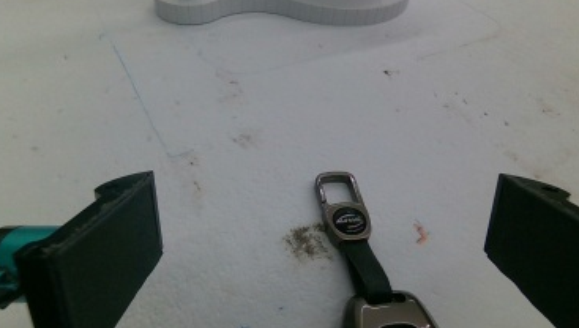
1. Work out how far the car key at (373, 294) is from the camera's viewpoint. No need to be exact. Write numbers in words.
Thirteen centimetres
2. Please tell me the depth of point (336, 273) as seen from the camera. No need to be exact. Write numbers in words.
Fifteen centimetres
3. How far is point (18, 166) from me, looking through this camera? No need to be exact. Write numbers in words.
Seventeen centimetres
